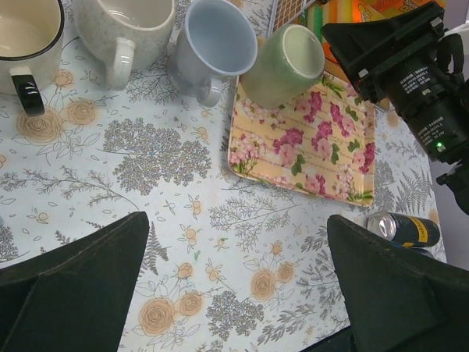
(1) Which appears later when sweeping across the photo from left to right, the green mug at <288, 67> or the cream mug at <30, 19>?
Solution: The green mug.
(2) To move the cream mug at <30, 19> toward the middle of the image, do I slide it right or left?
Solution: Right.
